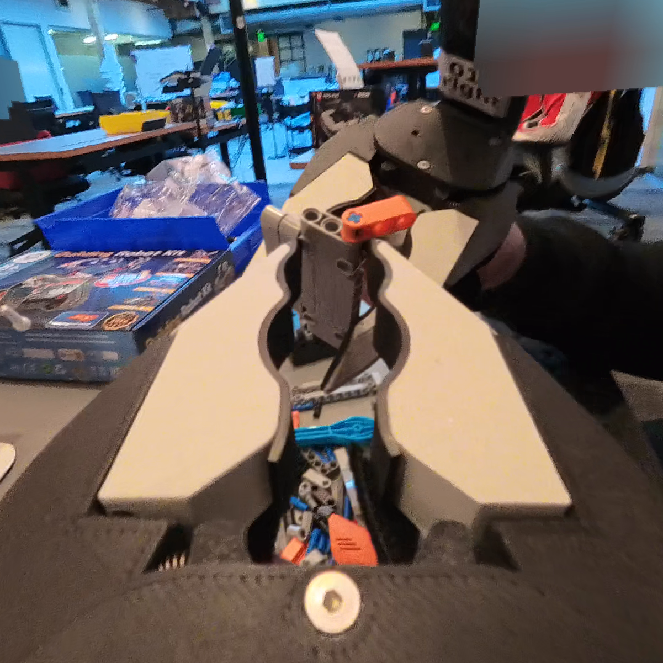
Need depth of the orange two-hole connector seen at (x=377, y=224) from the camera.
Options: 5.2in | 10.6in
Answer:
5.2in
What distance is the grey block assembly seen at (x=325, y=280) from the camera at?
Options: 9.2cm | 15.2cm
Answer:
15.2cm
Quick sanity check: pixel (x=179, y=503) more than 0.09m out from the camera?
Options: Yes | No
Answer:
No
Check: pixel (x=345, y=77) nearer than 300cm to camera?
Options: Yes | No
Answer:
Yes
